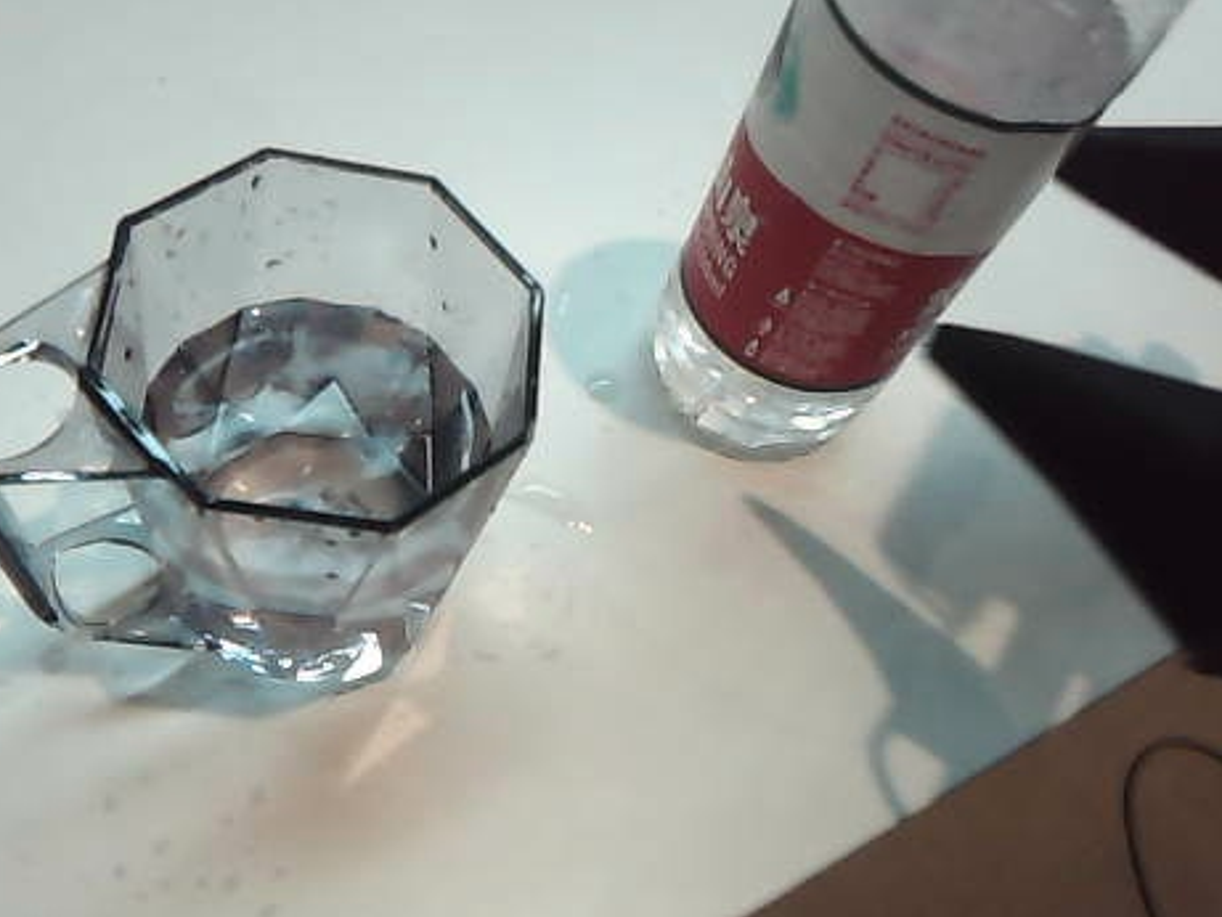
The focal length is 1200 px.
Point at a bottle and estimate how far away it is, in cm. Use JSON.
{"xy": [865, 194], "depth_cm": 24.6}
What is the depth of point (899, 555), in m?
0.330
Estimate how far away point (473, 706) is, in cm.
29.3
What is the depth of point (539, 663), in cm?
30.0
